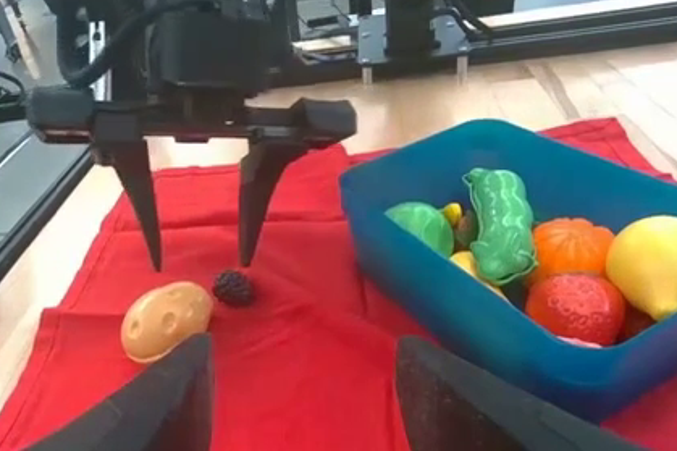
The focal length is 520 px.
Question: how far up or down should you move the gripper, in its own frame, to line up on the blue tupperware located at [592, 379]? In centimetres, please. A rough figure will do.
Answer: down by 5 cm

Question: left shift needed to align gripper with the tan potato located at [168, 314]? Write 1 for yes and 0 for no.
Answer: 1

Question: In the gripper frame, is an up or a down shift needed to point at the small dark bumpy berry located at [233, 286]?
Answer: down

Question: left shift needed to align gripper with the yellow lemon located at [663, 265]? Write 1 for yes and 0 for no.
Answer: 0

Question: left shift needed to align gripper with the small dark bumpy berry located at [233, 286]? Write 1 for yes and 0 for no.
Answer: 1

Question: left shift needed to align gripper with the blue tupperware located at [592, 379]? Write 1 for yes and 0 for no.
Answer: 0

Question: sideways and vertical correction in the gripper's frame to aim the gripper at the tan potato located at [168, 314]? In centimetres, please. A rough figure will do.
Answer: left by 7 cm, down by 8 cm

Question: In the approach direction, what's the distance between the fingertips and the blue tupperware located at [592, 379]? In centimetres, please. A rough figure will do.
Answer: about 8 cm

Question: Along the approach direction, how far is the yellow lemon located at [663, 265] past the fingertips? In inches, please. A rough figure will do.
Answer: about 5 in

